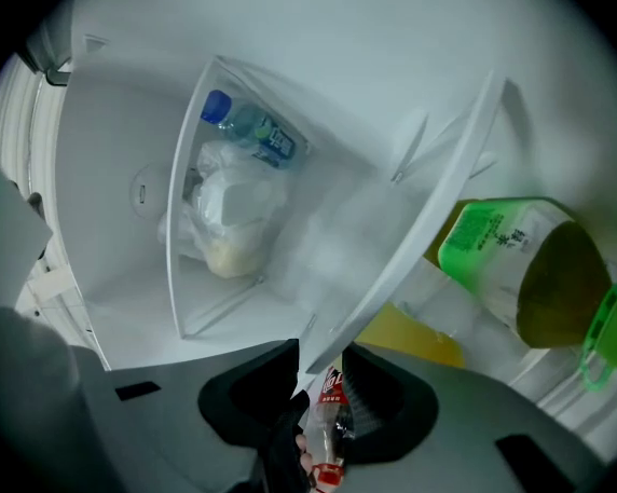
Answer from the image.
How far does pixel <362, 283> lie from the point of view of this shot, in centimetres?
approx. 37.7 cm
If you stretched a string from pixel <362, 283> straight to pixel <350, 107>, how long would it be, in centimetres?
approx. 34.7 cm
How far off is pixel <296, 310> from pixel <248, 344>, in centimetres?
approx. 17.3 cm
hey which is further back, pixel <350, 107> or pixel <411, 206>
pixel <411, 206>
dist pixel <292, 131> to pixel <296, 224>, in centimetres?
approx. 21.6 cm
Estimate the camera's range to pixel <296, 224>. Answer in centimetres.
approx. 41.4 cm
Who is nearer to the camera, pixel <296, 310> or pixel <292, 131>?
pixel <292, 131>
